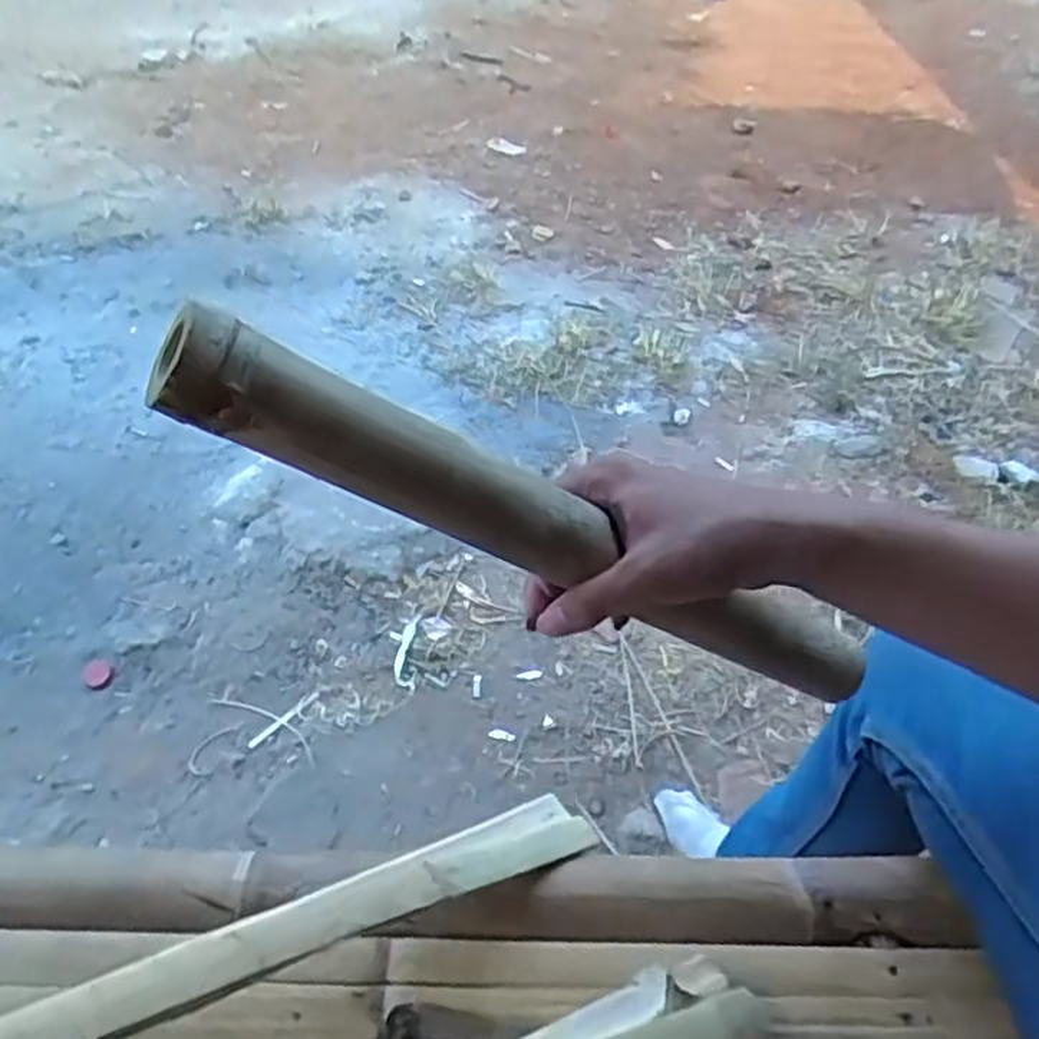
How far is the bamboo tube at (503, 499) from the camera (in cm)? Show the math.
Opposite edges: (161, 350), (863, 656)
True size ≈ 36.0 cm
Size in the image = √((863 - 161)² + (656 - 350)²) = 766 px
Focal length ≈ 870 px
Depth = focal length × true size / size in the image = 870 × 36.0 / 766 = 40.9 cm
